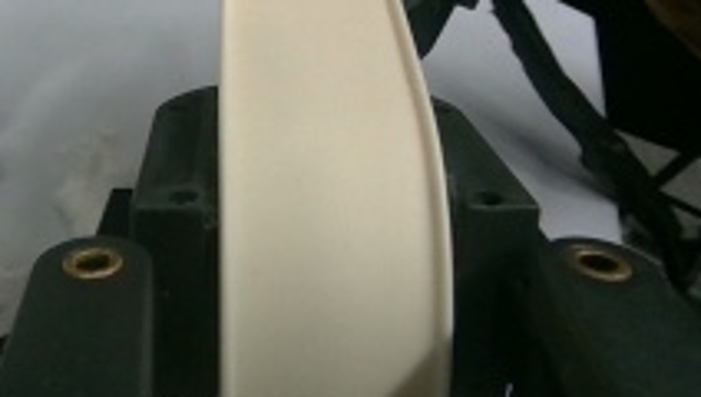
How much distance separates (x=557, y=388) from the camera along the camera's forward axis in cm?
7.4

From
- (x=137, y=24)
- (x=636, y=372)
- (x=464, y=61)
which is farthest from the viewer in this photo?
(x=464, y=61)

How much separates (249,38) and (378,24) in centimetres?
1.6

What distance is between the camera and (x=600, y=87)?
47.1 cm

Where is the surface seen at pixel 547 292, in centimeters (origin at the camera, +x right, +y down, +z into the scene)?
(1.9, 0.9, 7.6)

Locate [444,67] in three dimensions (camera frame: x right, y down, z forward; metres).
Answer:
(0.051, -0.074, 0.411)

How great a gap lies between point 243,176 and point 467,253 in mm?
26

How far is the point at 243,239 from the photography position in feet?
0.24

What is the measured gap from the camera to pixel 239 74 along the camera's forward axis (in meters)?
0.08

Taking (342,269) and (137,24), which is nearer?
(342,269)

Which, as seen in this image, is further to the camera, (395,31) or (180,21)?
(180,21)

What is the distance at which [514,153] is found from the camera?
1.234ft

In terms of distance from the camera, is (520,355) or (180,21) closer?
(520,355)

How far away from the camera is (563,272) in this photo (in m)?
0.08

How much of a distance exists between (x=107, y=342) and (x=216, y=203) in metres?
0.02

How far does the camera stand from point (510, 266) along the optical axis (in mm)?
84

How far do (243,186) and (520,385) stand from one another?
0.119 ft

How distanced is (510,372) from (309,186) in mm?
30

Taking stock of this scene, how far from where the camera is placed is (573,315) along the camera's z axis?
7.2 cm

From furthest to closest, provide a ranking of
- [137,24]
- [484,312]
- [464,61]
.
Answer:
[464,61] > [137,24] > [484,312]

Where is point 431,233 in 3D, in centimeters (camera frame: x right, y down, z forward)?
(0.8, 0.3, 7.8)

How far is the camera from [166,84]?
0.31 m

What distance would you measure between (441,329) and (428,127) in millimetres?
22
